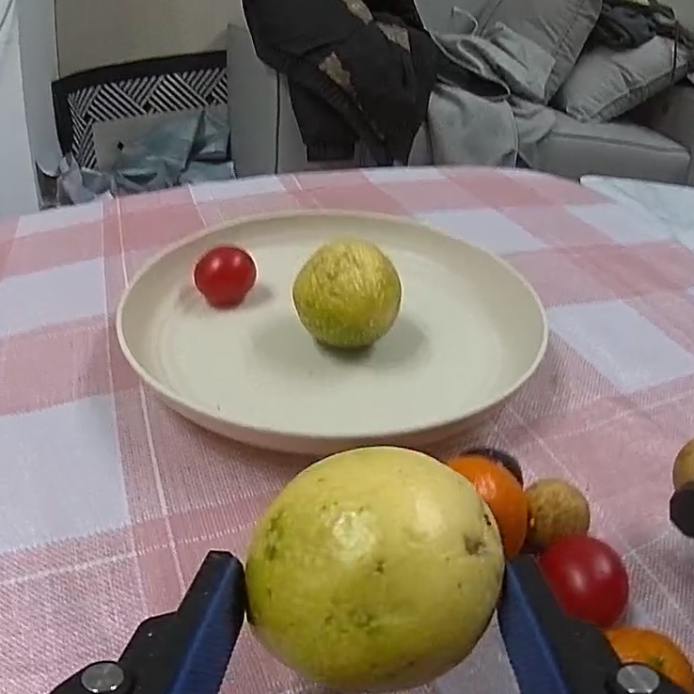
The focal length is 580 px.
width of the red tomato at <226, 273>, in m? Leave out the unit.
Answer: 0.035
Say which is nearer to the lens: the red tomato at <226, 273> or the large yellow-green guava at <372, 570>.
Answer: large yellow-green guava
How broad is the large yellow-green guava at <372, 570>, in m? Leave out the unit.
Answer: 0.052
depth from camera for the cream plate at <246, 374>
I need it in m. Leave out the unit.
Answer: 0.278
